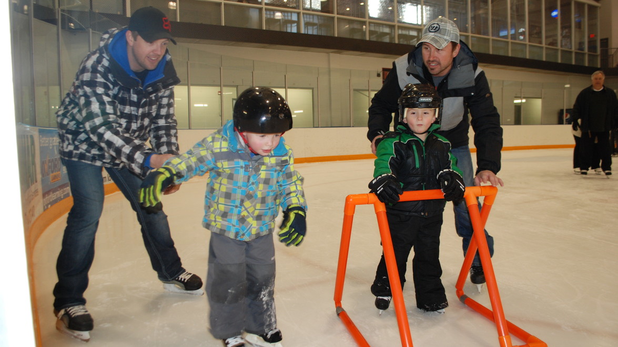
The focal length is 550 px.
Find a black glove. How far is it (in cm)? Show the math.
Pixel: (155, 186)
Endpoints: (143, 206), (169, 166)
Apparent span = sqrt((169 - 143)**2 + (206 - 166)**2) = 48 px
Actual span ~ 19.5 cm
Depth = focal length * actual span / apparent span = 550 * 19.5 / 48 = 223.4 cm
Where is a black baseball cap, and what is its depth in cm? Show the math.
Pixel: (151, 24)
Endpoints: (131, 16), (175, 41)
Apparent span = sqrt((175 - 131)**2 + (41 - 16)**2) = 51 px
Actual span ~ 24.7 cm
Depth = focal length * actual span / apparent span = 550 * 24.7 / 51 = 266.4 cm
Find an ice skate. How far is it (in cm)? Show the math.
Pixel: (184, 284)
Endpoints: (163, 283), (201, 284)
Apparent span = sqrt((201 - 163)**2 + (284 - 283)**2) = 38 px
Actual span ~ 22.7 cm
Depth = focal length * actual span / apparent span = 550 * 22.7 / 38 = 328.6 cm
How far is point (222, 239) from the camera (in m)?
2.491
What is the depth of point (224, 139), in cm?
247.7
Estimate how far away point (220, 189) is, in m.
2.481
